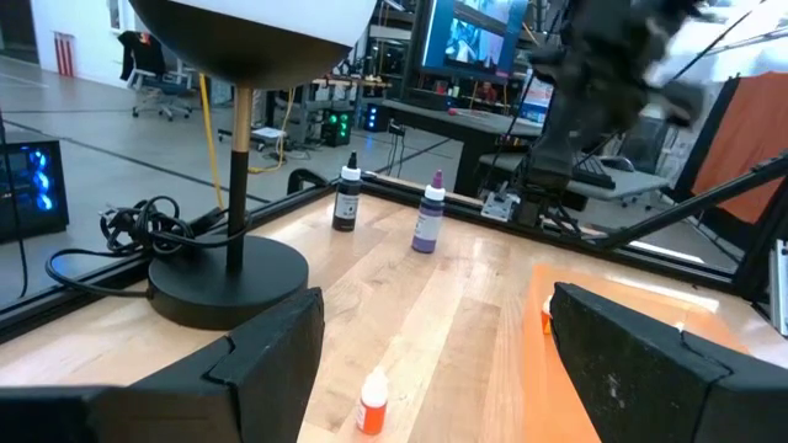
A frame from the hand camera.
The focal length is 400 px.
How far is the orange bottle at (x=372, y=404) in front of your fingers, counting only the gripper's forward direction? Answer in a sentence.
In the pointing direction, the distance still to close between the jaws and the orange bottle at (x=372, y=404) is 0.117 meters.
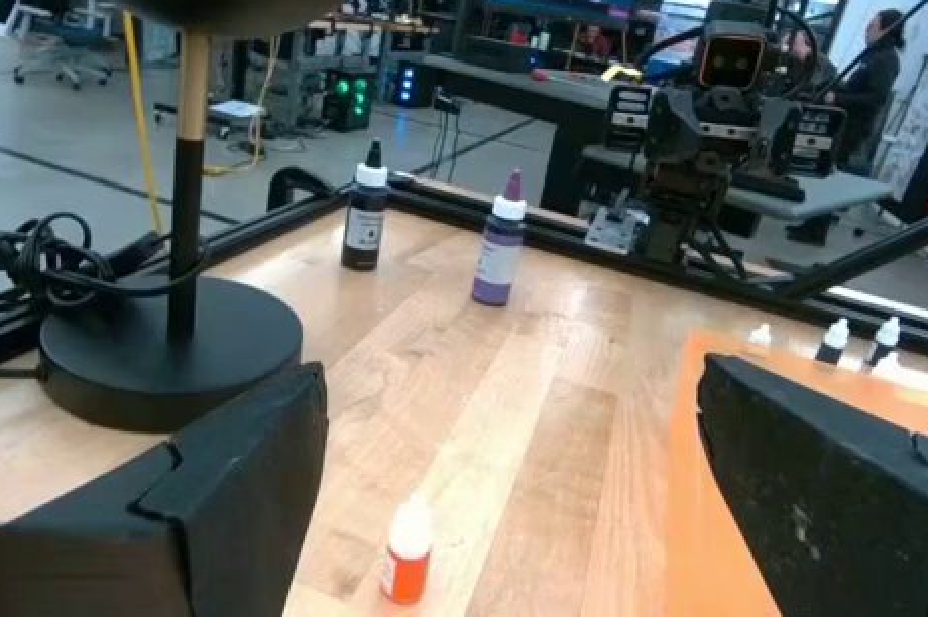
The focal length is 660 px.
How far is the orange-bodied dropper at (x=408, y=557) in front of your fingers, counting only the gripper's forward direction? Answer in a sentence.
In the pointing direction, the distance still to close between the jaws and the orange-bodied dropper at (x=408, y=557) is 0.117 meters.
